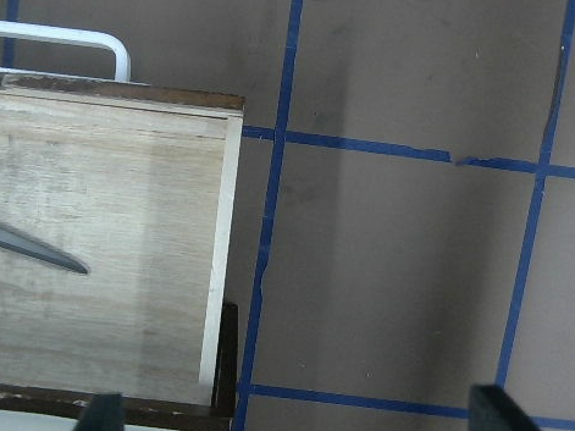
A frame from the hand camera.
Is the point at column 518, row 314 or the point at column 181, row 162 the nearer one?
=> the point at column 181, row 162
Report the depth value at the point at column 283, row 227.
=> approx. 51.7 cm
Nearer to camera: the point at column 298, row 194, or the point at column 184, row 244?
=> the point at column 184, row 244
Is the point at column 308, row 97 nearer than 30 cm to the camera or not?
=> no
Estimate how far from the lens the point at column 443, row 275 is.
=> approx. 53.5 cm
